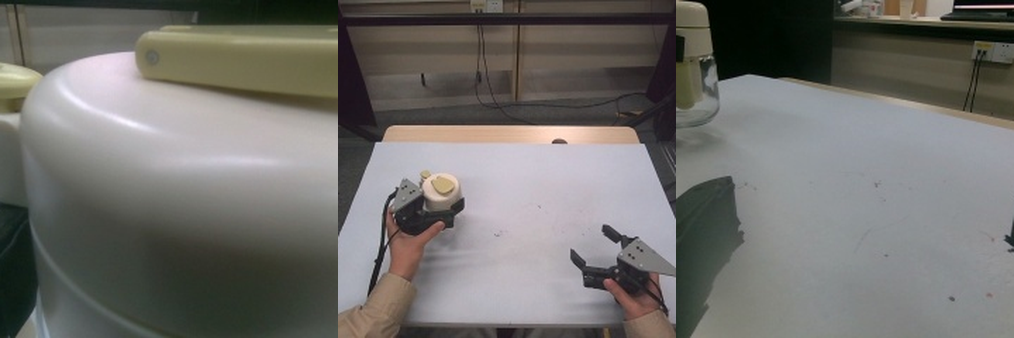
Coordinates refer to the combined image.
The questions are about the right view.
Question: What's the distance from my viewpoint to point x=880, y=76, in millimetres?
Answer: It's about 1622 millimetres away.

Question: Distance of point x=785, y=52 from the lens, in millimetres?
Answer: 1236 millimetres from the camera.

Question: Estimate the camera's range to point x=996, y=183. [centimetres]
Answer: Somewhere near 27 centimetres.

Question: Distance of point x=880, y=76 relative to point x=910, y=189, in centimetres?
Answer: I'd say 145 centimetres.

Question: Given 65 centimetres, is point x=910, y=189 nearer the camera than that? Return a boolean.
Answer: true

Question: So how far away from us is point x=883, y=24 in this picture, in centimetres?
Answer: 150 centimetres from the camera.

